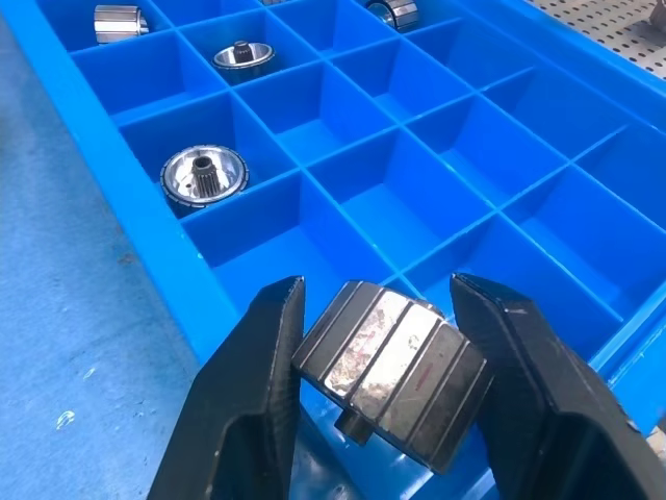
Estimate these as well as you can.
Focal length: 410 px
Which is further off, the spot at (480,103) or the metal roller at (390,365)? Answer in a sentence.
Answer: The spot at (480,103) is deeper.
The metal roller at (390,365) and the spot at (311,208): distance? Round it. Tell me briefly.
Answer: Straight line: 10 cm.
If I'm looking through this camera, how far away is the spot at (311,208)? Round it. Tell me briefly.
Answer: Roughly 17 cm.
